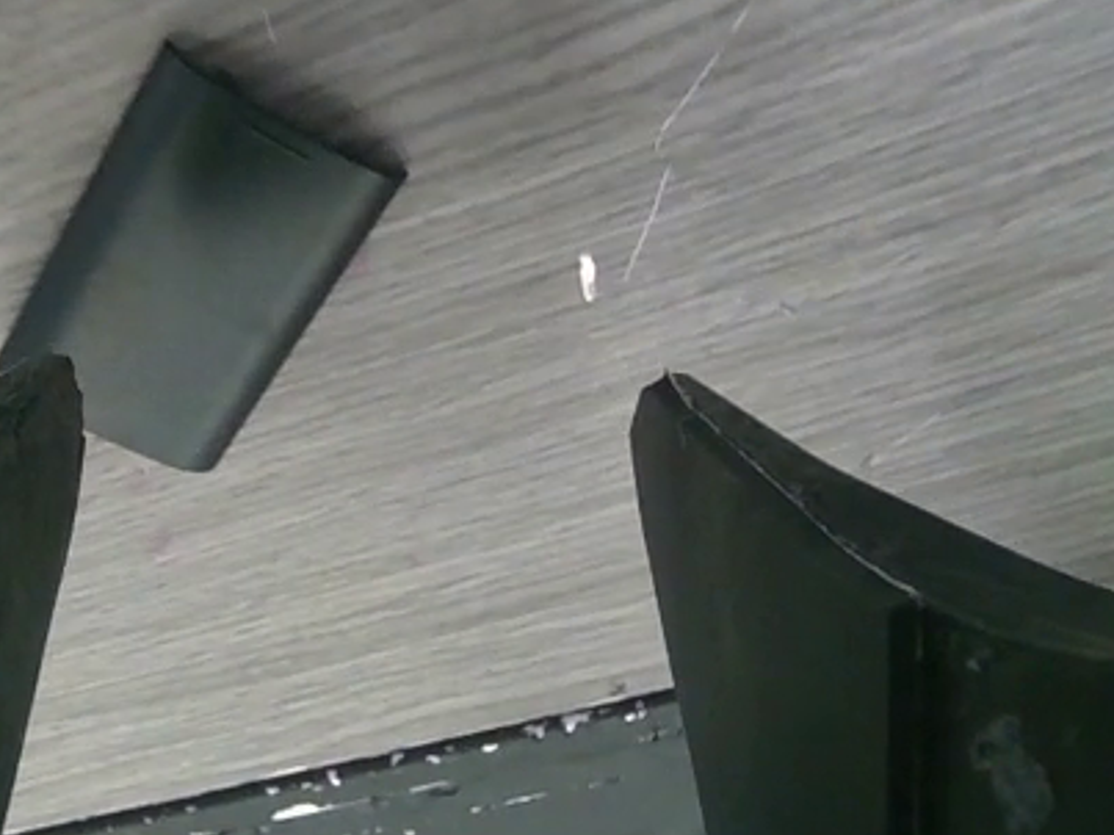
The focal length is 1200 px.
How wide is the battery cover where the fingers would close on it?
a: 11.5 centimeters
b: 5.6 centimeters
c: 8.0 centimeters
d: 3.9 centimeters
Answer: d
